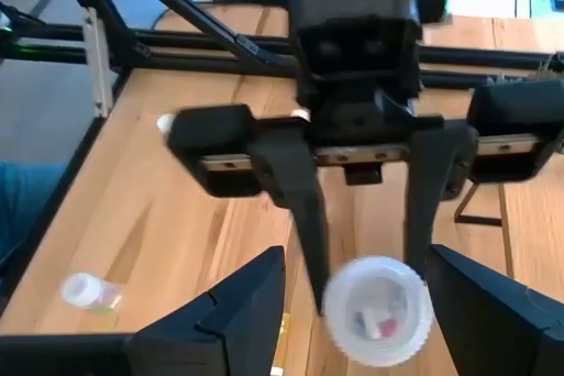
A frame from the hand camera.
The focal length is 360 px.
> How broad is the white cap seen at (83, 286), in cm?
3.6 cm.
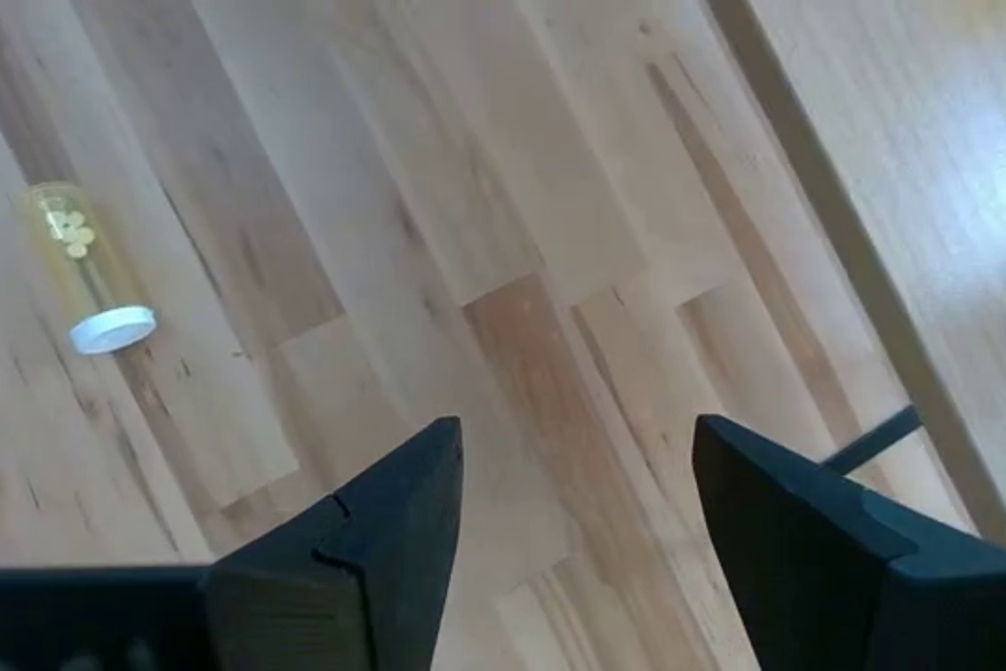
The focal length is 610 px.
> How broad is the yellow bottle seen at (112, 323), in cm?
2.7 cm.
